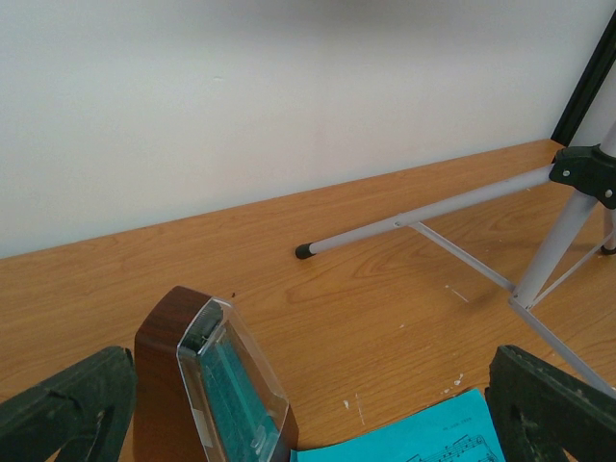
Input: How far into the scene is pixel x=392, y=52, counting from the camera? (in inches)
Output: Roughly 21.4 inches.
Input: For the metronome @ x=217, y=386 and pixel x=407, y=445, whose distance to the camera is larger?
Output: Pixel x=407, y=445.
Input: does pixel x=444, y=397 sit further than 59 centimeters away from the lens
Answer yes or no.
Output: No.
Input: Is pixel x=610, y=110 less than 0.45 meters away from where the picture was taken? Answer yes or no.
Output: No.
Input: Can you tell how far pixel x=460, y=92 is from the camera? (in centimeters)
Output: Roughly 64.4 centimeters.
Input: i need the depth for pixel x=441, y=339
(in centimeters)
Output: Roughly 41.4 centimeters.
